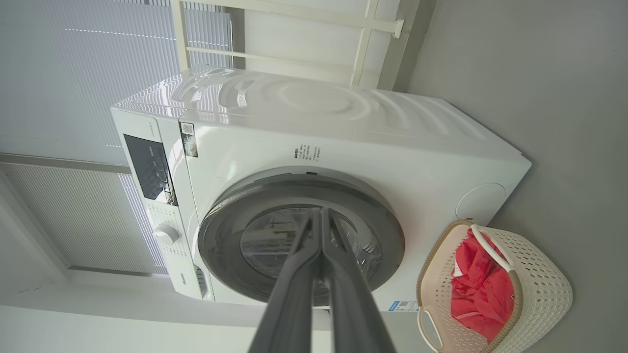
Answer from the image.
Range to the spot at (324,98)?
25.6 in

Guess how far the spot at (541,65) is from the lens.
19.4 in

Quick one: depth of the spot at (435,18)?
36.9 in

Estimate how far from the lens the spot at (555,48) is.
18.2 in

Give me the difference in range between the spot at (404,302) and the spot at (462,155), the first being farther.
11.4 in

Tell me how far into the scene the spot at (429,234) sits, measured from the camera.
22.7 in

how far is it the spot at (462,155) to the spot at (429,234)
8.2 in

Roughly how far is the spot at (555,48) from the spot at (435,18) in the actual scene?
24.6 in

